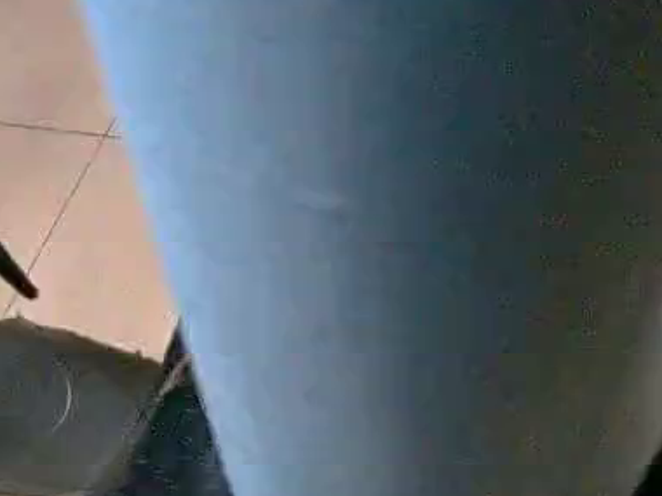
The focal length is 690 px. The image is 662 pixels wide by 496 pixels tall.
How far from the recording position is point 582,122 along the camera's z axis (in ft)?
0.122

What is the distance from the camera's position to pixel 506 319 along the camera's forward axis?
0.044 meters

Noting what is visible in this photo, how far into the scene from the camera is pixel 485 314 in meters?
0.044

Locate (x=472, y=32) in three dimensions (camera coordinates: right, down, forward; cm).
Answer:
(0.7, -1.1, 3.5)

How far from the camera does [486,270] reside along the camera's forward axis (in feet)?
0.138

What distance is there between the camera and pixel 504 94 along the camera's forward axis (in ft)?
0.120

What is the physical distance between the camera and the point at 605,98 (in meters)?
0.037

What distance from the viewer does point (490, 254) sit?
1.63 inches

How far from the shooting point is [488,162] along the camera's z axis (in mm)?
38

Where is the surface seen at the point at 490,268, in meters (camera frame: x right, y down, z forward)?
(0.010, 0.001, 0.042)

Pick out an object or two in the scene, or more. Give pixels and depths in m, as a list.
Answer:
- leg (466,230): 0.041 m
